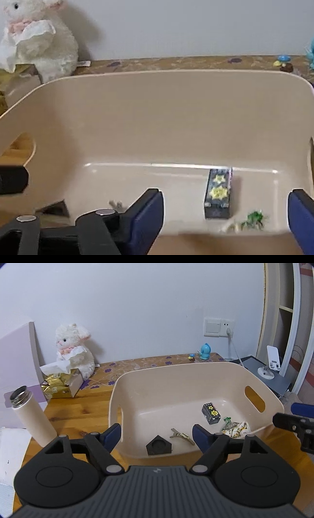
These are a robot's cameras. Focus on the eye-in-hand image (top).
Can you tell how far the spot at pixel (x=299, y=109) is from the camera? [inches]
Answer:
12
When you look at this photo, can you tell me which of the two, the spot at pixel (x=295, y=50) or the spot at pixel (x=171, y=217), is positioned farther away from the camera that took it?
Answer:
spot at pixel (x=295, y=50)
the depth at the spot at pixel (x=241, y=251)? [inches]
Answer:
7
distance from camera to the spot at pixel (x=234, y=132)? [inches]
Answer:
15
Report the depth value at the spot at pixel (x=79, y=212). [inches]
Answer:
15
